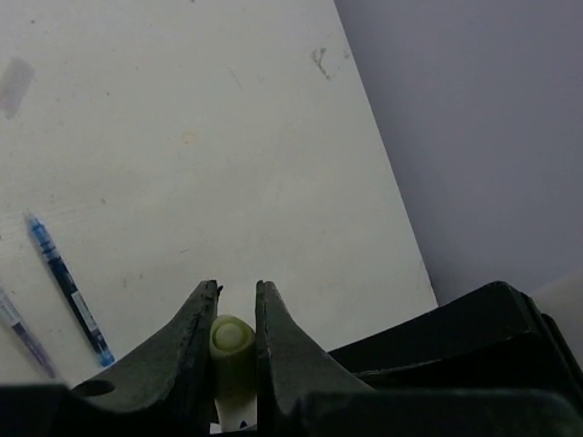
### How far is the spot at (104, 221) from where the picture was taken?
35.8 centimetres

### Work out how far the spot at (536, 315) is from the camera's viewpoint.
16.2 centimetres

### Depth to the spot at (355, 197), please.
61.9 centimetres

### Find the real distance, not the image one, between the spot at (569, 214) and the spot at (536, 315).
55.7 centimetres

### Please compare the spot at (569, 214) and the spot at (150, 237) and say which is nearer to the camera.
the spot at (150, 237)

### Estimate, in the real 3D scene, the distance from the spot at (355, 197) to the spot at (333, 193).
4.6 centimetres

